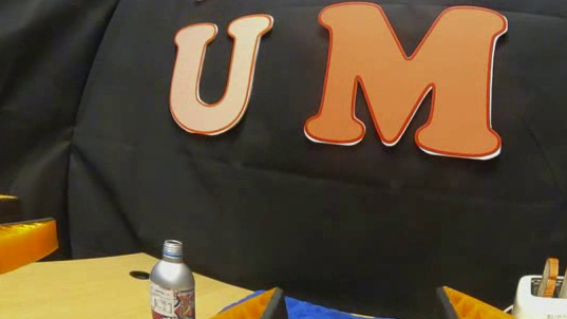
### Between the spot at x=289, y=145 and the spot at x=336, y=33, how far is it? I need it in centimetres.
29.1 cm

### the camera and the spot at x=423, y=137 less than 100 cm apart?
yes

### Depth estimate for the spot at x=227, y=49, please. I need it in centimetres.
83.9 cm

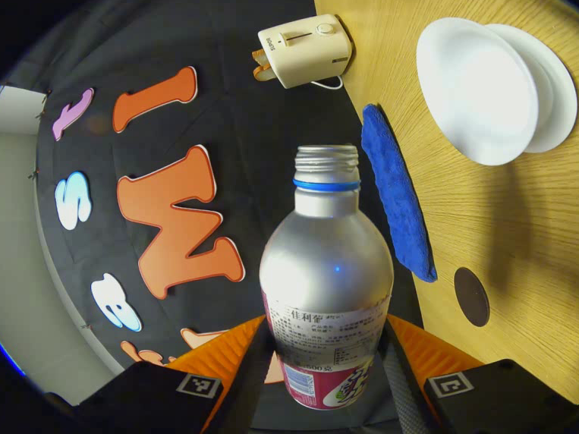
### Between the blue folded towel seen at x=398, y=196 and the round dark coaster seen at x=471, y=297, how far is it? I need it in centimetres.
24.2 cm

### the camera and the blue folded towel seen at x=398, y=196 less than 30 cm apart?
no

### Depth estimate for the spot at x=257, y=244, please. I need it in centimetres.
55.7 cm

